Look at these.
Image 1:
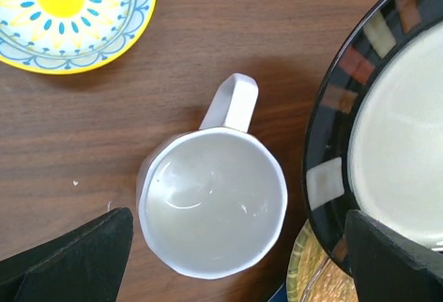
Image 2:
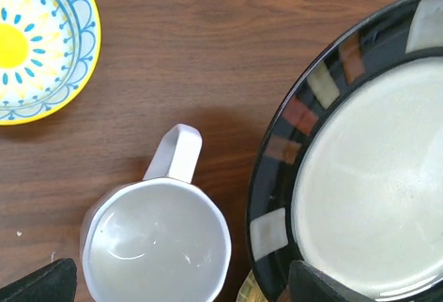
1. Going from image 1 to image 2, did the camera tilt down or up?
up
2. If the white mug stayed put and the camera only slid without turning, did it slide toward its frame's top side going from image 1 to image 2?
yes
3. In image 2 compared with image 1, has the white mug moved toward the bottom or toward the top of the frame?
toward the bottom
